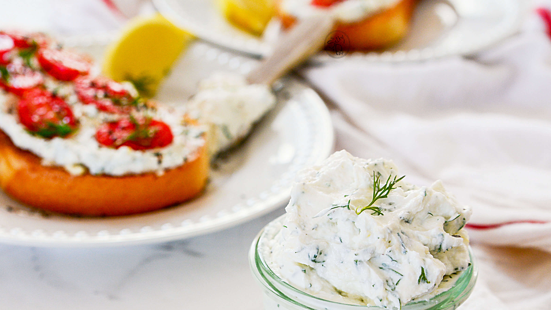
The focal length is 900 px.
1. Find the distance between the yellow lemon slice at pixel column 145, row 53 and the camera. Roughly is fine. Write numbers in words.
forty-nine centimetres
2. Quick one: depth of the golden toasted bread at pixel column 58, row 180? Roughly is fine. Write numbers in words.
thirty-eight centimetres
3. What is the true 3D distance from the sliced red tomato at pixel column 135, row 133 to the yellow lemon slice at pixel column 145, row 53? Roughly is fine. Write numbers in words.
eleven centimetres
